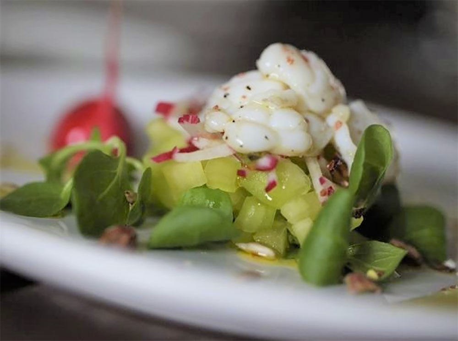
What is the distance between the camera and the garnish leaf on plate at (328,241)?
22 cm.
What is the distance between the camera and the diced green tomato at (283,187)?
24 cm.
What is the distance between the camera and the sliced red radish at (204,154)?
25 cm.
